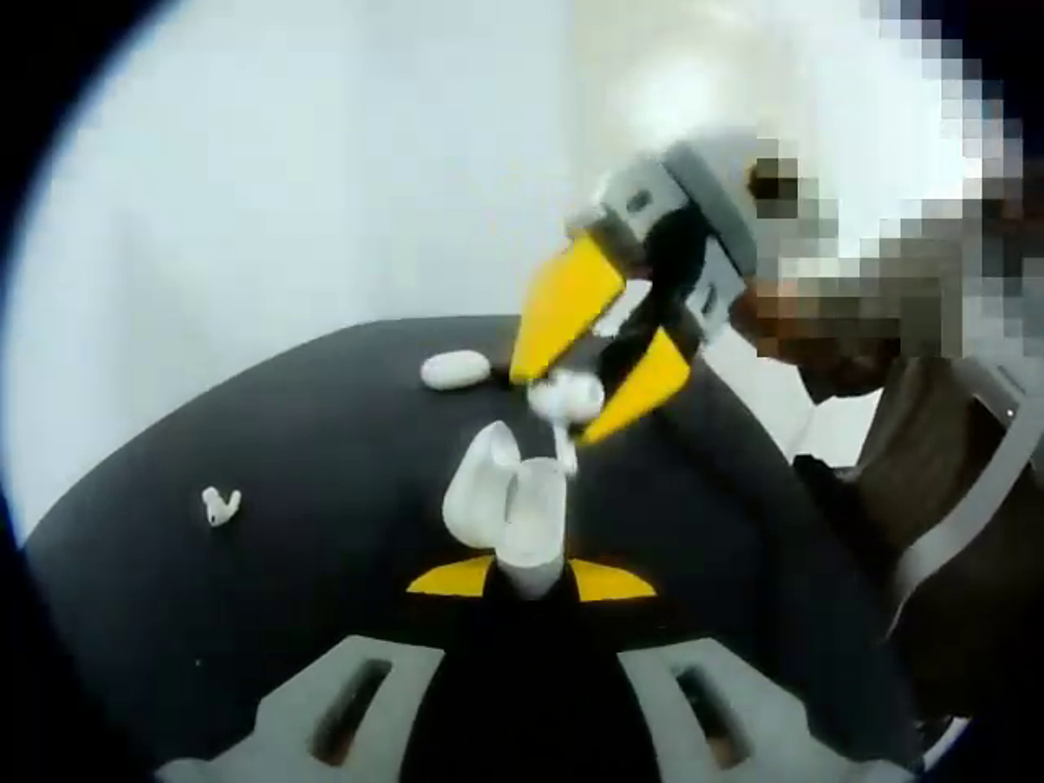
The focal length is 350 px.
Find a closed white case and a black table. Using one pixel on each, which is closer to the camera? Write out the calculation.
Closed white case: pixel (452, 369), depth ≈ 29.7 cm
Black table: pixel (294, 491), depth ≈ 16.4 cm
Depths: 16.4 < 29.7
Closer to the camera: black table
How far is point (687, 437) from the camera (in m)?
0.215
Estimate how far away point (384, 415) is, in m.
0.258
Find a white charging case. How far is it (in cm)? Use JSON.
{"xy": [509, 509], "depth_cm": 11.0}
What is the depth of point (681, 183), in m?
0.119
